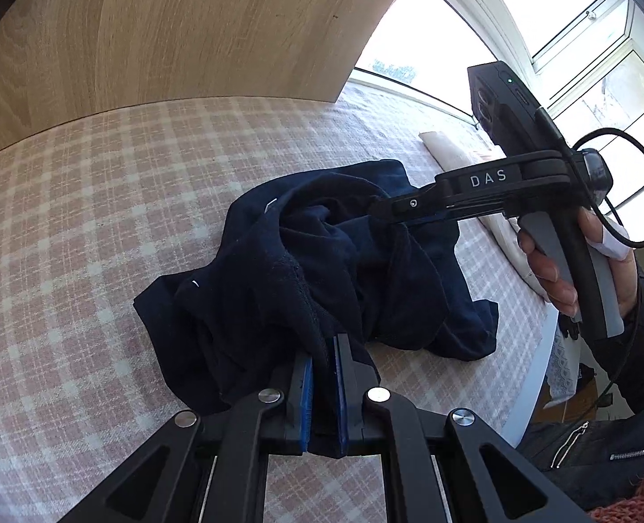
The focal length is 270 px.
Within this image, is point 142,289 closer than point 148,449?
No

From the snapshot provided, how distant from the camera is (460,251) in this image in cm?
38.6

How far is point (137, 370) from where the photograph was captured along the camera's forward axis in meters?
0.140

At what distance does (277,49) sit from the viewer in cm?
27.3

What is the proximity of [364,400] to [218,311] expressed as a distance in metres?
0.100

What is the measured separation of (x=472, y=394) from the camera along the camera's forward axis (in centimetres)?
26.8

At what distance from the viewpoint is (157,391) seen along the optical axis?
0.141 meters

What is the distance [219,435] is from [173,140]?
10.78 inches

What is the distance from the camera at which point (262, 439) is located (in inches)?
2.44

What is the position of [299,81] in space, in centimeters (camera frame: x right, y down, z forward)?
(-3.4, -26.8, 33.9)

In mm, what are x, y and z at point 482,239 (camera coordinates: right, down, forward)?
(296, -42, 444)

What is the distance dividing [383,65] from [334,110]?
1.073ft

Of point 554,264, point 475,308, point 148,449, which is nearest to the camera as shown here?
point 148,449

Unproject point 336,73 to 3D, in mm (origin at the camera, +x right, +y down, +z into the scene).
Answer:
(21, -297, 356)

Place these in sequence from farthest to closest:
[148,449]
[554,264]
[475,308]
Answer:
[475,308] > [554,264] > [148,449]

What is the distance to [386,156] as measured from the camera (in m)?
0.404

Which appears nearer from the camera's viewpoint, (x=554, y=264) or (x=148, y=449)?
(x=148, y=449)

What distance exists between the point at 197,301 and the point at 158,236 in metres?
0.084

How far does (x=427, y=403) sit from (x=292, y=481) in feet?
0.506

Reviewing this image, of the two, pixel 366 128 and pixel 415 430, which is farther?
pixel 366 128

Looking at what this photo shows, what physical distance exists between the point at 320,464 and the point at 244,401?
14.6 cm

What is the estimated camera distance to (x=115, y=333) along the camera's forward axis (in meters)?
0.143

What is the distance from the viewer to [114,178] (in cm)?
18.6
